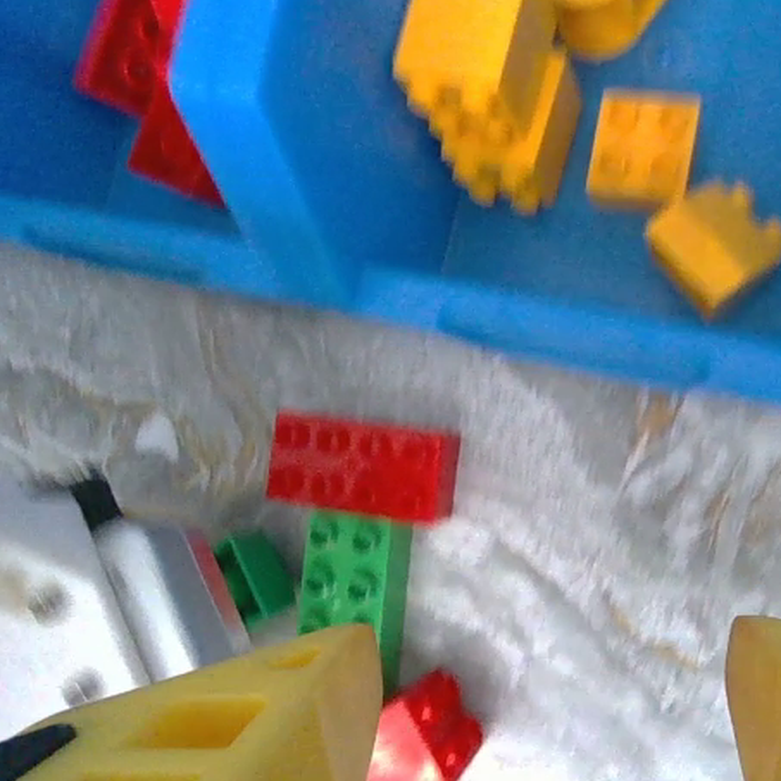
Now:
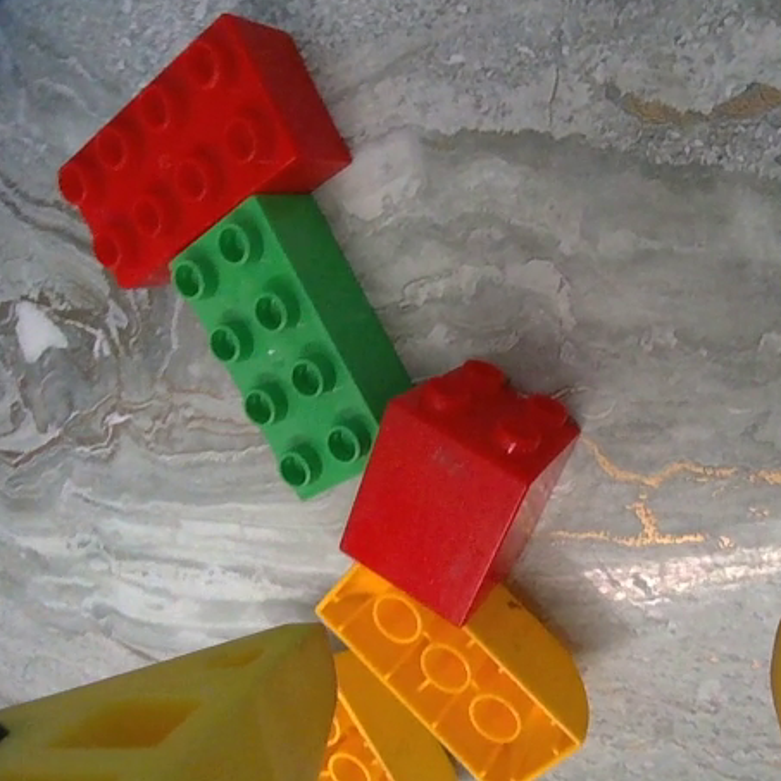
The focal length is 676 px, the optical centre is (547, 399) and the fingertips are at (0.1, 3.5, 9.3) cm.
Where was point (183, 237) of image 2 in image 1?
[331, 503]
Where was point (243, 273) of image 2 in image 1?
[356, 552]
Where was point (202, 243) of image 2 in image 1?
[340, 519]
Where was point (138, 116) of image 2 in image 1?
[353, 436]
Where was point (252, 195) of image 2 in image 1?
[389, 517]
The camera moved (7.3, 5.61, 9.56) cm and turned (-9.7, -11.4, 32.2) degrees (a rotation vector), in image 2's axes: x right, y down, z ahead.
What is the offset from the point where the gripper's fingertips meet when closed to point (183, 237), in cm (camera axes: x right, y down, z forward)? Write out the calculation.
In image 1: (331, 503)
Lens distortion: small
Without the rotation = (331, 503) rotated by (9.7, 11.4, -32.2) degrees = (521, 449)
Parallax in x = 521 - 183 = 338 px
Pixels from centre = 521 - 547 = -26 px
Depth = (focal length * move right - pixels from centre * move ahead) / parallax = (676 * 7.3 - (-26) * 9.56) / 338 = (4934.8 - (-248.56)) / 338 = 5183.36 / 338 = 15.3 cm
Right of the camera = (x - centre x) * depth / focal length = (183 - 547) * 15.3 / 676 = -8.2 cm
Down from the camera = (y - centre y) * depth / focal length = (237 - 399) * 15.3 / 676 = -3.7 cm
From the fingertips = (right, down, depth) - fingertips = (-8.2, -3.7, 15.3) - (0.1, 3.5, 9.3) = (-8.3, -7.2, 6.0) cm
Between the fingers? no
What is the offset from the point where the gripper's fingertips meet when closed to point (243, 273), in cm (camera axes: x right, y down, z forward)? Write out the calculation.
In image 1: (356, 552)
Lens distortion: small
Without the rotation = (356, 552) rotated by (9.7, 11.4, -32.2) degrees = (566, 476)
Parallax in x = 566 - 243 = 323 px
Pixels from centre = 566 - 547 = 19 px
Depth = (focal length * move right - pixels from centre * move ahead) / parallax = (676 * 7.3 - 19 * 9.56) / 323 = (4934.8 - 181.64) / 323 = 4753.16 / 323 = 14.7 cm
Right of the camera = (x - centre x) * depth / focal length = (243 - 547) * 14.7 / 676 = -6.6 cm
Down from the camera = (y - centre y) * depth / focal length = (273 - 399) * 14.7 / 676 = -2.7 cm
From the fingertips = (right, down, depth) - fingertips = (-6.6, -2.7, 14.7) - (0.1, 3.5, 9.3) = (-6.7, -6.2, 5.4) cm
Between the fingers? no
